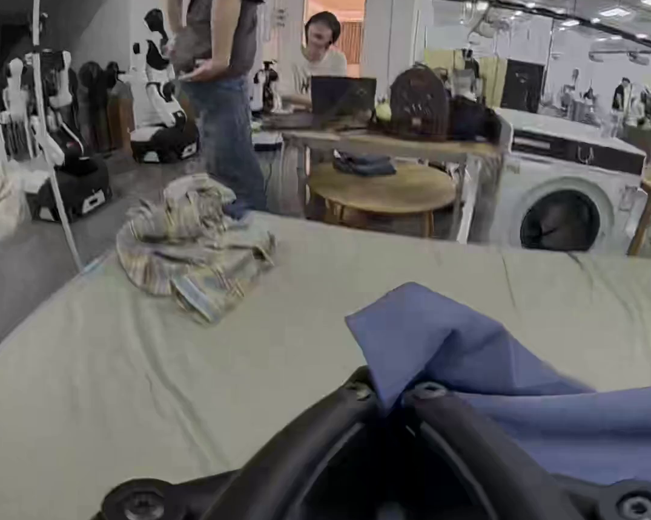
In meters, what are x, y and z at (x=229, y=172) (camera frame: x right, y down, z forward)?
(-0.392, -0.342, 1.332)

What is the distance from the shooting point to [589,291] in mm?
656

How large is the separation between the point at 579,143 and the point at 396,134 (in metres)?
0.694

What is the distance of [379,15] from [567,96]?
14.847ft

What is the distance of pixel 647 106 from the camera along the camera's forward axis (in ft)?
12.149

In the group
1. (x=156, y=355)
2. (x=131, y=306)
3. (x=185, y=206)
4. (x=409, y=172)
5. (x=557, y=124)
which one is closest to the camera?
(x=156, y=355)

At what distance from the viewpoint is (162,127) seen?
309.4cm

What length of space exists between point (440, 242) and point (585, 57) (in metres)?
7.864

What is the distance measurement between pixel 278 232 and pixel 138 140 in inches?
118.45

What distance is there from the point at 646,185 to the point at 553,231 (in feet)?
1.453

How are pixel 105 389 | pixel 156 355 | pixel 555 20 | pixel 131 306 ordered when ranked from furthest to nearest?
pixel 555 20 → pixel 131 306 → pixel 156 355 → pixel 105 389

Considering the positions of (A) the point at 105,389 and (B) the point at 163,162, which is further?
(B) the point at 163,162

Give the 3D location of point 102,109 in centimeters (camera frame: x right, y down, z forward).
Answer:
(-280.1, -167.7, 341.6)

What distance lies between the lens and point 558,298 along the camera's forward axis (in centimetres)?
65.1

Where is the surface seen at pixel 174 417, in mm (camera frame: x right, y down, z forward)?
(-223, 229, 446)

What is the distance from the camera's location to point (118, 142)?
12.430 feet

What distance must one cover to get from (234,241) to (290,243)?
170 millimetres

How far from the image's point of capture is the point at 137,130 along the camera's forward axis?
3.123m

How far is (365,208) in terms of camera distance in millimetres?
1420

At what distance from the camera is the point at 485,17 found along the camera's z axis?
5.508 metres

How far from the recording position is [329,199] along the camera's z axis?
1498mm

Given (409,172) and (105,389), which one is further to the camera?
(409,172)

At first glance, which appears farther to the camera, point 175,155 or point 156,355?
point 175,155
